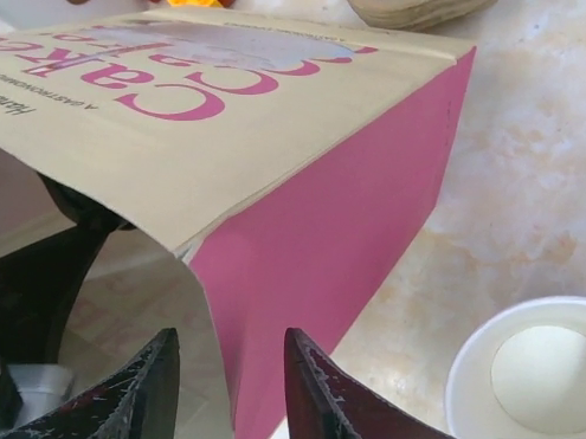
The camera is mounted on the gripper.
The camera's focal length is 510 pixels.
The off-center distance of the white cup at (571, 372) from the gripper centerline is 18cm right.
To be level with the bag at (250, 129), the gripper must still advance 6cm.
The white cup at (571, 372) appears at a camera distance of 28cm.
